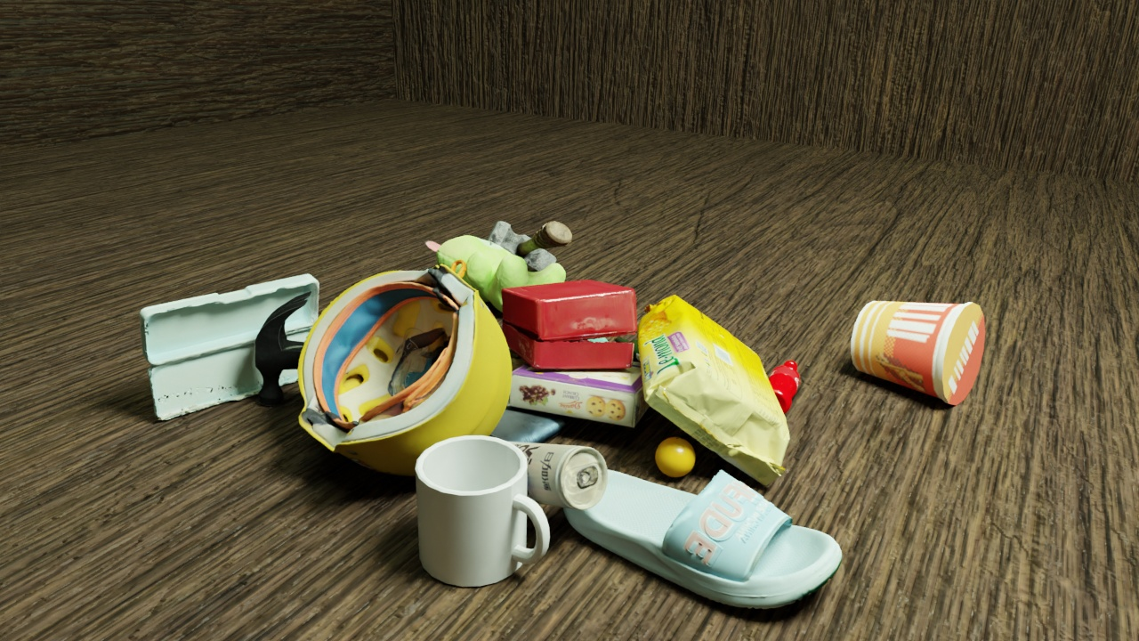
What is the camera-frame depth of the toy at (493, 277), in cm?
124.0
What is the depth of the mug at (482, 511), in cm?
67.9
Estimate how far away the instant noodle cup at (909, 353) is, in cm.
102.0
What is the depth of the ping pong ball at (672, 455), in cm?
82.0
